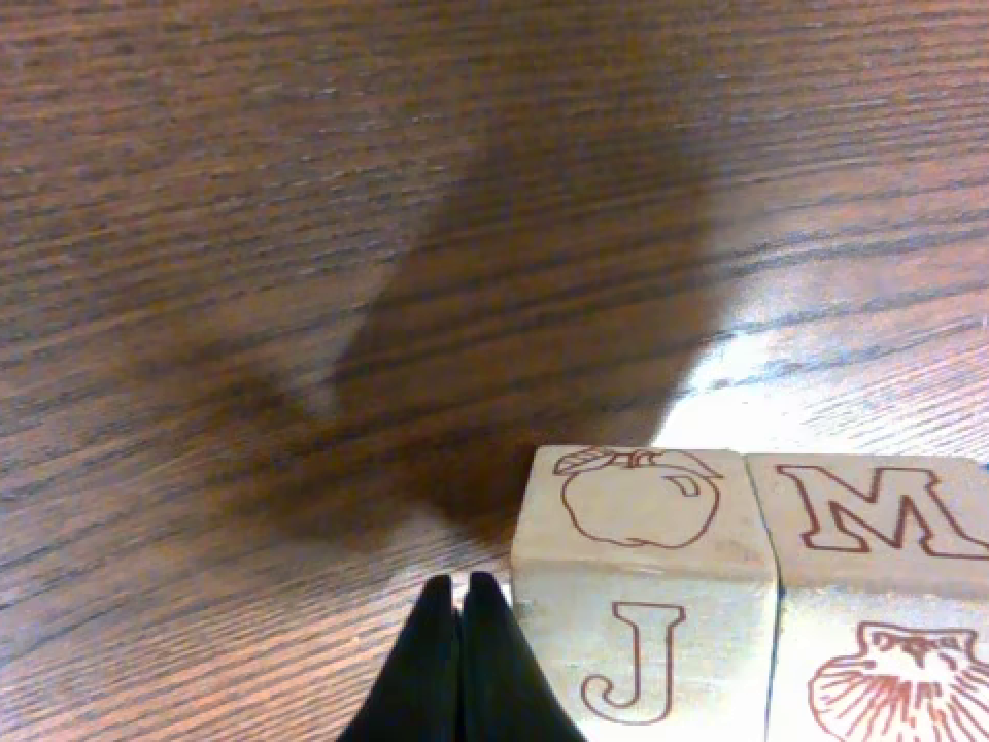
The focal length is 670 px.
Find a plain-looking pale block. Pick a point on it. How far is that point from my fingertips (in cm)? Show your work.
Where the fingertips would meet: at (463, 608), depth: about 9.5 cm
Plain-looking pale block: at (643, 557), depth: about 8.0 cm
Forward = object depth - fingertip depth = 8.0 - 9.5 = -1.5 cm
Right of the fingertips: about 2.2 cm
Down from the fingertips: about -1.1 cm
Distance = sqrt(forward^2 + right^2 + down^2) = sqrt((-1.5)^2 + 2.2^2 + (-1.1)^2) = 2.9 cm
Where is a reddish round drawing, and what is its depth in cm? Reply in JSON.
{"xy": [909, 691], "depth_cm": 7.9}
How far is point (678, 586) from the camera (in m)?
0.079
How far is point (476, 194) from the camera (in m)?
0.091
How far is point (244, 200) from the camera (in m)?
0.080
